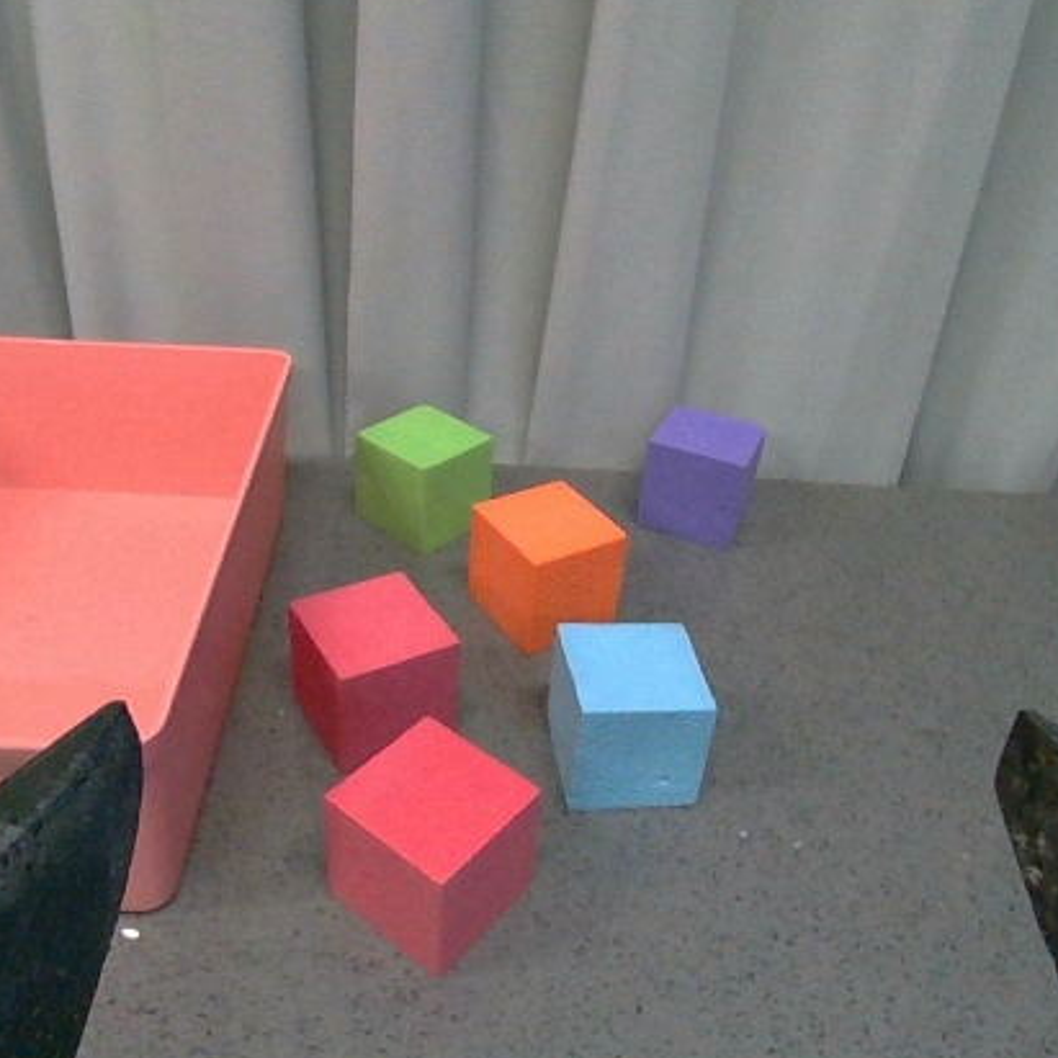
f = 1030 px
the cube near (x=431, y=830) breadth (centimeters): 8.0
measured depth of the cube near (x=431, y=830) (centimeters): 37.4
